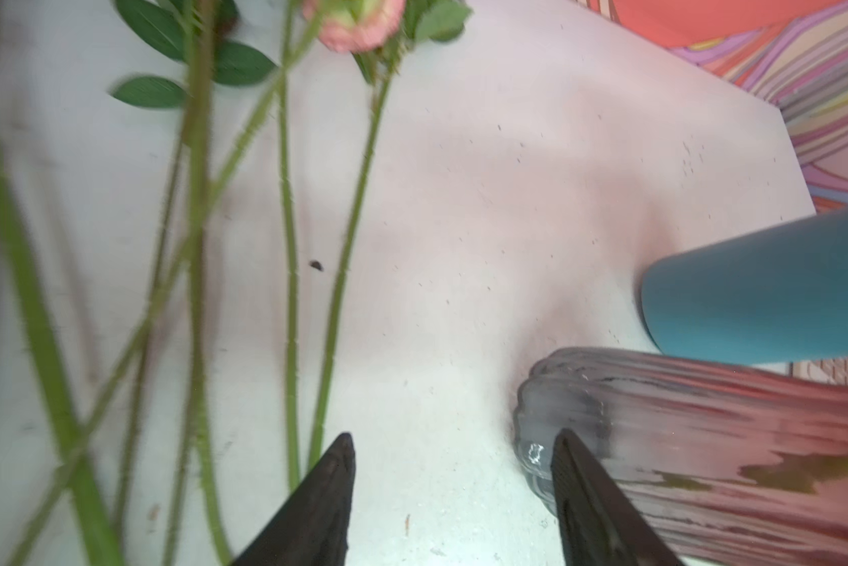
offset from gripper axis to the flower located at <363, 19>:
2.5 inches left, 4.8 inches up
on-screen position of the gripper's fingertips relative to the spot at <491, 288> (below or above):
below
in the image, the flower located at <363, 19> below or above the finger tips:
above
